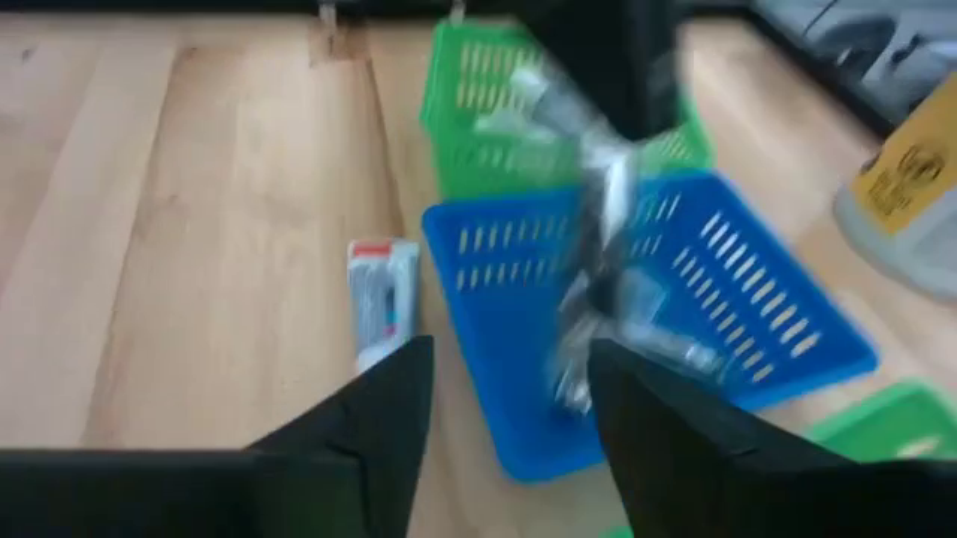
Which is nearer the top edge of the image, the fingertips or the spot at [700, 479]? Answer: the fingertips
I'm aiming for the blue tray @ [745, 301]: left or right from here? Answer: right
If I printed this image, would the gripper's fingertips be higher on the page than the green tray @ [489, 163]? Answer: no
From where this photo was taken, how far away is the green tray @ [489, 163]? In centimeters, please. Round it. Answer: approximately 26 centimeters
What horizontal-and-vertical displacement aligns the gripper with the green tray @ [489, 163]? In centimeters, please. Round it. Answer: 0 centimeters to the left, 2 centimeters up
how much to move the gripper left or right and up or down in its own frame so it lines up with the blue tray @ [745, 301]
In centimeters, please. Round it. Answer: 12 centimeters to the right, 4 centimeters down
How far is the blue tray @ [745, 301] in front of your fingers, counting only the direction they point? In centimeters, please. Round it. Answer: approximately 11 centimeters
